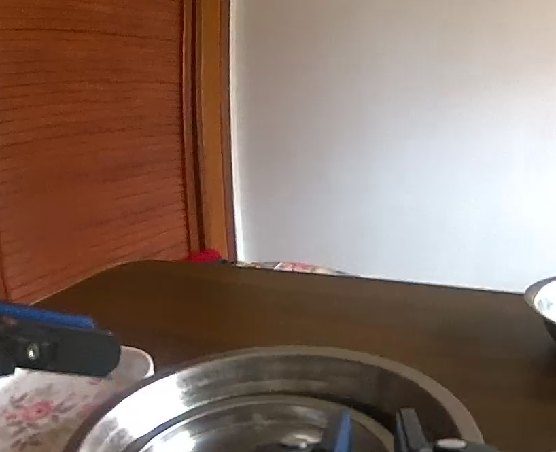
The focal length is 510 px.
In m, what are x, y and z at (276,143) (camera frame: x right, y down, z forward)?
(-0.016, -0.399, 2.429)

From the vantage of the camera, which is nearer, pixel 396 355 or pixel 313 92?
pixel 396 355

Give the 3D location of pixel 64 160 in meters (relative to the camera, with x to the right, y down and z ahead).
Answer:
(-0.499, -0.163, 1.093)

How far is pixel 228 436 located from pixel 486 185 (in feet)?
6.534

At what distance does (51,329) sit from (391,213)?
210.8 centimetres

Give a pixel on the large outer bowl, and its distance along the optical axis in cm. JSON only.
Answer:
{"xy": [303, 364], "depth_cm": 19.4}

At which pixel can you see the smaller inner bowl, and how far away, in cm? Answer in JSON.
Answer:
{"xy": [235, 436], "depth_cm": 18.4}

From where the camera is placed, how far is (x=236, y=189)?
2.597m

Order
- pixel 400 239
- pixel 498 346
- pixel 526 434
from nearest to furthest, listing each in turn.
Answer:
pixel 526 434 < pixel 498 346 < pixel 400 239

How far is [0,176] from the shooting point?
0.941 m

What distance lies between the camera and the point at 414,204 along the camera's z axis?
2.131m

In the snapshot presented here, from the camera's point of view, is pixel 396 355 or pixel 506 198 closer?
pixel 396 355

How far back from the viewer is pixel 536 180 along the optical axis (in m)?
1.839

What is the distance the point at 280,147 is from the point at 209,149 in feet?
1.134

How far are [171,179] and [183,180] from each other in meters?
0.054

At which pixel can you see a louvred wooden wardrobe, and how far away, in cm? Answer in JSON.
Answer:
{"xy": [31, 95], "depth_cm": 98.9}

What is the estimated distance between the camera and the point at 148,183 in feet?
4.415

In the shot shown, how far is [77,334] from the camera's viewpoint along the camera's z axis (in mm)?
181

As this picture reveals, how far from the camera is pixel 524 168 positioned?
185.7 cm

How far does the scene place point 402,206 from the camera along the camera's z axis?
2.162 metres

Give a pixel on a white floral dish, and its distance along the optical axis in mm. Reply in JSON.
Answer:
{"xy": [26, 414], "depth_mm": 277}
